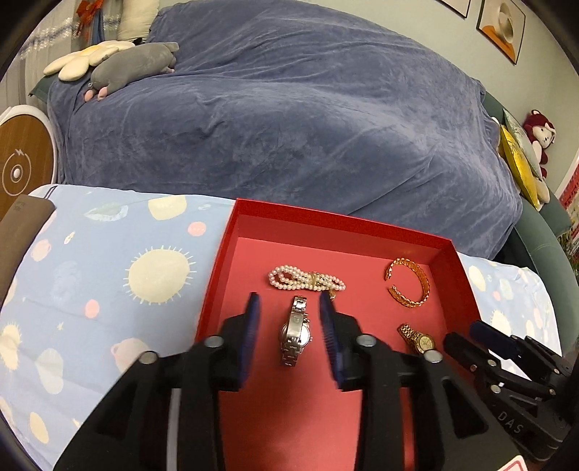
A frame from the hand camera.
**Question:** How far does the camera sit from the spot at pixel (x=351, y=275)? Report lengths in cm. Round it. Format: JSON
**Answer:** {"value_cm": 22}

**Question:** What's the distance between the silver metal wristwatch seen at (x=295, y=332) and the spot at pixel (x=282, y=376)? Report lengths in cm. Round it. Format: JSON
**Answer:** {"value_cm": 4}

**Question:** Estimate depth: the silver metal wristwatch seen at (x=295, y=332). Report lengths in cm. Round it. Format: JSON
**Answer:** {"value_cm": 16}

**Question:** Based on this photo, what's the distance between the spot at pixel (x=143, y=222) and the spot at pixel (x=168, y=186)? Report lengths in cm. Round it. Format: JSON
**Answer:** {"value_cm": 56}

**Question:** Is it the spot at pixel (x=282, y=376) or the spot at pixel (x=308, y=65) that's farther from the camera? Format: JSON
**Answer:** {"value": "spot at pixel (x=308, y=65)"}

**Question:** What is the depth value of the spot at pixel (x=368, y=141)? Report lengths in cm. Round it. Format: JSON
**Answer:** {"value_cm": 57}

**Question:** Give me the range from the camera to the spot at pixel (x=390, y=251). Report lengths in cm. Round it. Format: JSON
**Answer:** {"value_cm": 23}

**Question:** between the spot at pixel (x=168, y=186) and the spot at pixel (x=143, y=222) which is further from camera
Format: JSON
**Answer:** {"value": "spot at pixel (x=168, y=186)"}

